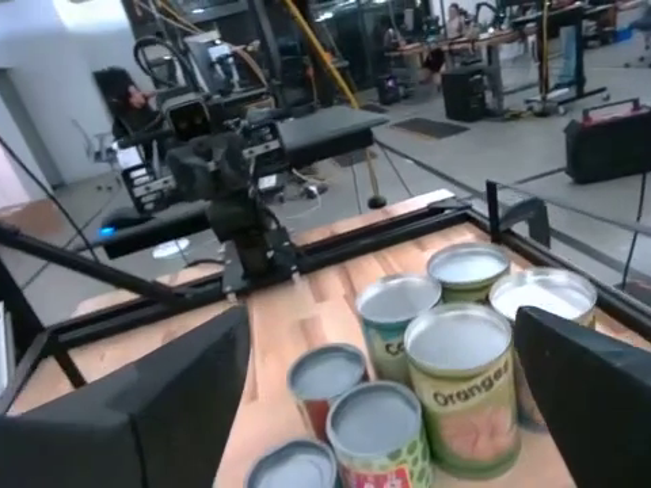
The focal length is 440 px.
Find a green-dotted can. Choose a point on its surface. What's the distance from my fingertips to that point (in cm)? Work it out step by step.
Where the fingertips would meet: pixel (391, 320), depth ≈ 10.9 cm
Green-dotted can: pixel (457, 336), depth ≈ 28.4 cm
Forward = object depth - fingertip depth = 28.4 - 10.9 = 17.5 cm
Right of the fingertips ≈ 6.0 cm
Down from the fingertips ≈ 4.0 cm
Total distance = sqrt(forward^2 + right^2 + down^2) = sqrt(17.5^2 + 6.0^2 + 4.0^2) = 18.9 cm
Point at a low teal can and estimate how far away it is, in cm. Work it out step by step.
Location: (400, 296)
Opposite edges: (374, 368), (407, 274)
Span in pixels = sqrt((407 - 374)^2 + (368 - 274)^2) = 100 px
Actual span ≈ 7.9 cm
Distance = focal length * actual span / span in pixels = 440 * 7.9 / 100 = 34.8 cm
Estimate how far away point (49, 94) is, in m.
4.515
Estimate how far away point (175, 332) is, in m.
0.659
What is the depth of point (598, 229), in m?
2.153
